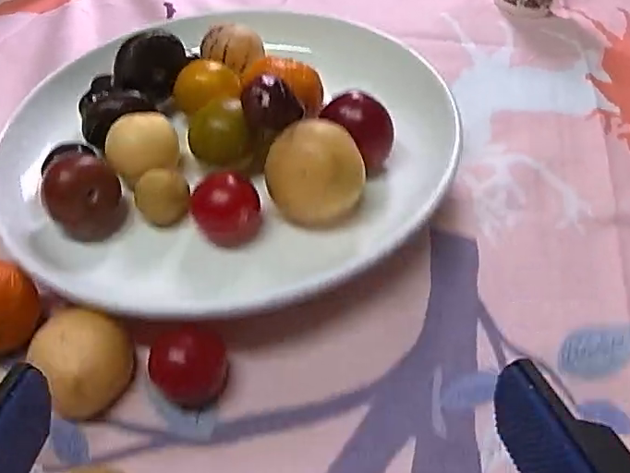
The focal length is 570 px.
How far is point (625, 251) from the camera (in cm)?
24.4
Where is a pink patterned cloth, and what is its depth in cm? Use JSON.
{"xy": [607, 253], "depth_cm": 24.5}
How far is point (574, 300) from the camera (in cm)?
23.0
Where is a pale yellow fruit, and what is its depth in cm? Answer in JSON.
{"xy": [80, 361], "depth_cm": 20.2}
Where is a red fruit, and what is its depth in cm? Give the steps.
Position in the image: (188, 364)
Opposite edges: (147, 367), (229, 367)
Size in the image = 229 − 147 = 82 px
Real size ≈ 3.1 cm
Distance = focal length × real size / size in the image = 570 × 3.1 / 82 = 21.5 cm
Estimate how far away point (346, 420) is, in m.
0.206
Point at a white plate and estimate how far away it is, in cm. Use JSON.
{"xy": [404, 151], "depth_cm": 29.7}
